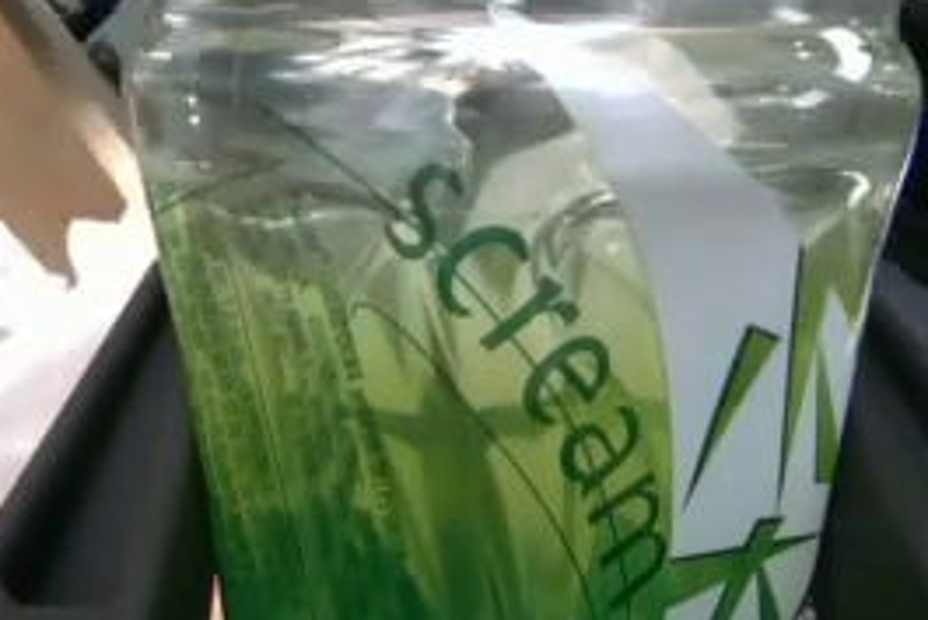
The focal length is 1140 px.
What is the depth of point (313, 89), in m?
0.078
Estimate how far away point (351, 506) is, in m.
0.085
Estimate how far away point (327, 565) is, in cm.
8.7
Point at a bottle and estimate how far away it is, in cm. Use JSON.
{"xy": [583, 134], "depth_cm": 7.6}
